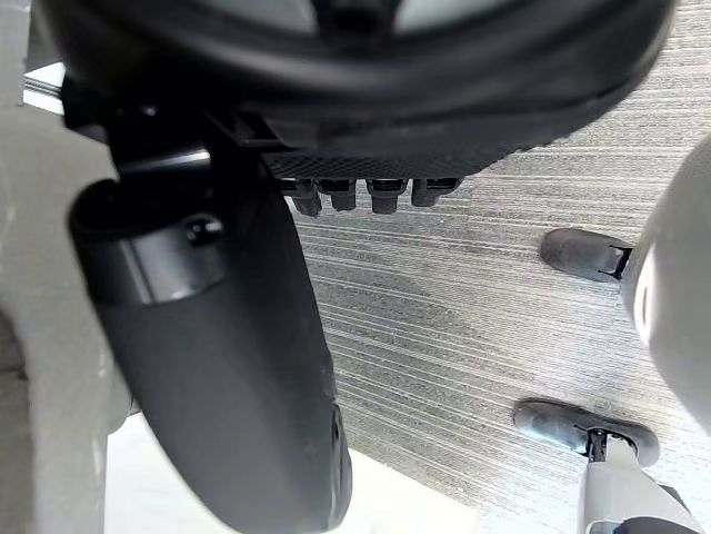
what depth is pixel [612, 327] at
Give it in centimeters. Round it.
51 cm
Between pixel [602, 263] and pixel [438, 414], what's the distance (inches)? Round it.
15 in
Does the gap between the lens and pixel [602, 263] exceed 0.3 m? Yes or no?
yes
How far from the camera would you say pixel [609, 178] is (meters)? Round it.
0.50 m
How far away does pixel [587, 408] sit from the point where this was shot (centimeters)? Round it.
54 cm
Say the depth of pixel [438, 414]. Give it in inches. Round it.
25 in
